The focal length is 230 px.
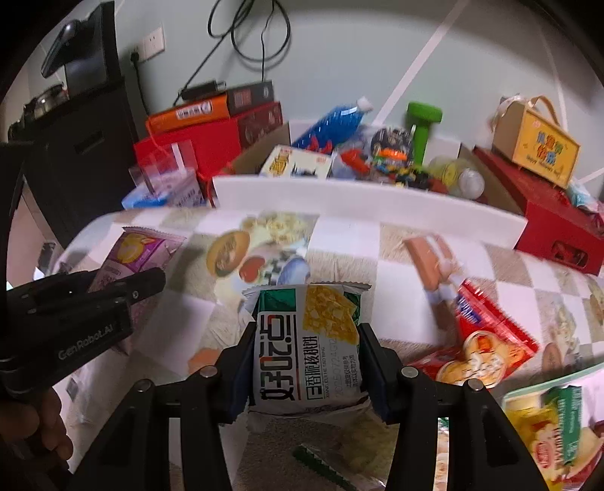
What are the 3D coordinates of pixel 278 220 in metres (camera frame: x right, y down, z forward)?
(-0.027, -0.046, 0.225)

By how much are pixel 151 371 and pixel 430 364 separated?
198mm

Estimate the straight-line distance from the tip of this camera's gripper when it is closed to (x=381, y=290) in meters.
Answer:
0.075

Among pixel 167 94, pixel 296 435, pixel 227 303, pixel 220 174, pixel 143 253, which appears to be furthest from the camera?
pixel 167 94

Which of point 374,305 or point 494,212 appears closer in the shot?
point 374,305

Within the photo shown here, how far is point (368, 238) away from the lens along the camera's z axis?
0.672 feet

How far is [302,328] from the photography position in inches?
3.99

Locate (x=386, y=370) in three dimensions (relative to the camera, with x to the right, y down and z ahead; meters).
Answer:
(0.030, 0.039, 0.077)

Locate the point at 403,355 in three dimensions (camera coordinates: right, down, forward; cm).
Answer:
(6.8, 6.1, 14.3)

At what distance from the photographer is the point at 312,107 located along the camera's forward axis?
0.434 meters

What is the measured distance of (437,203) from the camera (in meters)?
0.210

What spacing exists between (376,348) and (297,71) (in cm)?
54.3

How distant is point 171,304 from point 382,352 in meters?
0.176

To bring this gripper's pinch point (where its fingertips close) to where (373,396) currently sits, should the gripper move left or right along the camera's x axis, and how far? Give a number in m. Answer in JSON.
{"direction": "right", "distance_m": 0.026}

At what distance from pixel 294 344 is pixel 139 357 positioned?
149mm

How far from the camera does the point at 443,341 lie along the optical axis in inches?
5.69

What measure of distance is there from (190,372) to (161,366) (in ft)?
0.095

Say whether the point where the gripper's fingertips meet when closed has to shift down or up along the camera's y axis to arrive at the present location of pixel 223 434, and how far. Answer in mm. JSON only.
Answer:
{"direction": "down", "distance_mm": 70}

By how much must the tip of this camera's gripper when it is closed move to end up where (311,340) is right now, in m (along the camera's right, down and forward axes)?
(0.001, -0.005, -0.031)

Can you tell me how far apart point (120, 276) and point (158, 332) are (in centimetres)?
6.6

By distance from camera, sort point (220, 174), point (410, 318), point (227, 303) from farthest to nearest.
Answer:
point (220, 174) > point (227, 303) > point (410, 318)

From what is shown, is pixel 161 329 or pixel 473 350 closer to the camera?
pixel 473 350

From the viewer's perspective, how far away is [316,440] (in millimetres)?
111

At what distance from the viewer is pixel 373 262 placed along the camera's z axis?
0.189 m

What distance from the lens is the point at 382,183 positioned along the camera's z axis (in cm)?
32.2

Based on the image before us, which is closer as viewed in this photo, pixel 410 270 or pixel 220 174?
pixel 410 270

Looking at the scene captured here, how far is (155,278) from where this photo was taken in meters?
0.136
